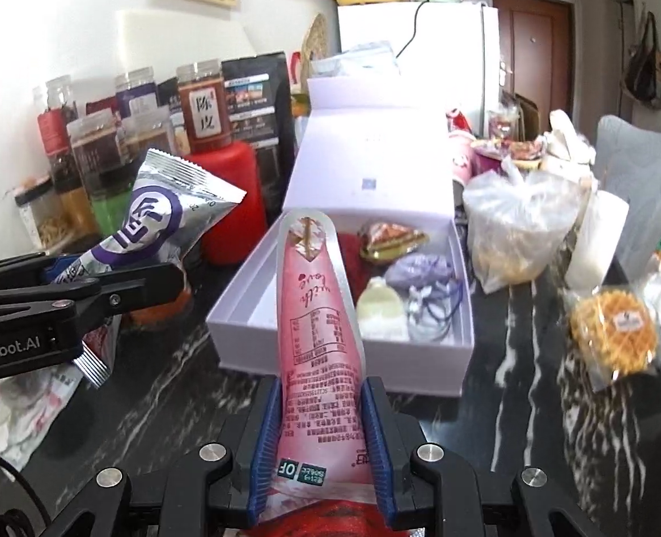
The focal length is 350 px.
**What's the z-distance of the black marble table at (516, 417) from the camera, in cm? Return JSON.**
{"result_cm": 24.0}

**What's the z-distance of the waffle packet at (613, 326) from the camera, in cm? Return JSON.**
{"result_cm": 24.3}

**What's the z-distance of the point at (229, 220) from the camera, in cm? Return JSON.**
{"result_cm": 42.5}

